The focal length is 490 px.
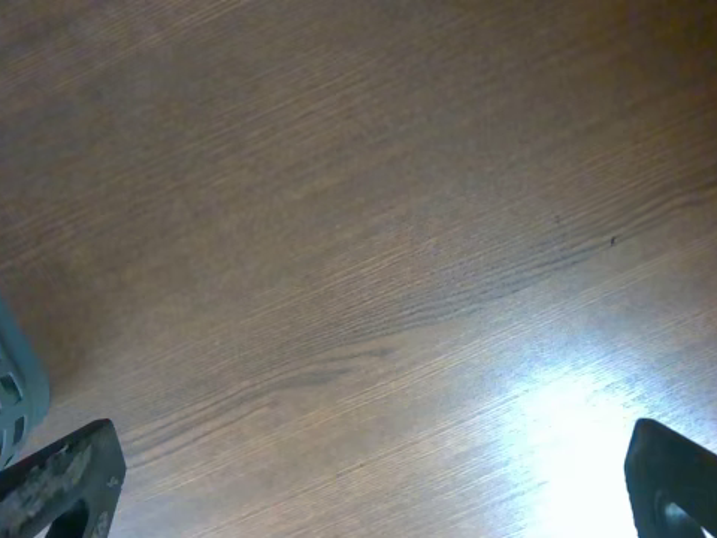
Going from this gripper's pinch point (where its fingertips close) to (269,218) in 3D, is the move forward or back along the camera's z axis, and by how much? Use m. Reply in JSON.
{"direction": "forward", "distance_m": 0.265}

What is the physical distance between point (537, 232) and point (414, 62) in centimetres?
15.6

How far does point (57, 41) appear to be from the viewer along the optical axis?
0.348 m

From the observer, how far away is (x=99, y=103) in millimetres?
352

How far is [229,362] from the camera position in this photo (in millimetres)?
370

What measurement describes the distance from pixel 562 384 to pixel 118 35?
1.374ft

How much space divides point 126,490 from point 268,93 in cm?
31.9

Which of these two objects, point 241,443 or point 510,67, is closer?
point 510,67

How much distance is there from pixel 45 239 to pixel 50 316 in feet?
0.184

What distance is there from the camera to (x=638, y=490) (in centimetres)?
8.8

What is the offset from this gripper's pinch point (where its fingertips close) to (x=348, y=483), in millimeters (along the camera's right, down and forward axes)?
(-11, 133, 285)

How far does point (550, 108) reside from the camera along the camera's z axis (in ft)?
1.162

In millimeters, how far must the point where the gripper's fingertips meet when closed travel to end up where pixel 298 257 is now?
276

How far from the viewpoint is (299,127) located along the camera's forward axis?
35.4 cm

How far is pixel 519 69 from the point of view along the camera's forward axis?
351 millimetres

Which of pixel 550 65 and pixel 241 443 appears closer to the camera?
pixel 550 65

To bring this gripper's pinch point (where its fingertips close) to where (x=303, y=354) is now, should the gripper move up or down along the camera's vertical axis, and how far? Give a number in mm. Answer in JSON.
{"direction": "down", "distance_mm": 30}

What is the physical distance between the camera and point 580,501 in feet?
1.256

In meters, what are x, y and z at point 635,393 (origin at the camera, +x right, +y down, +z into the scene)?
(0.221, 0.099, 0.375)

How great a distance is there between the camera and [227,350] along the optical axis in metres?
0.369

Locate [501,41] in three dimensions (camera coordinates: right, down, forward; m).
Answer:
(0.105, -0.167, 0.350)

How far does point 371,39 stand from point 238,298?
0.213m

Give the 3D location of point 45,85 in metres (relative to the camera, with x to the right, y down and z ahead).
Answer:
(-0.221, -0.130, 0.351)

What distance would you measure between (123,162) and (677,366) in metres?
0.452
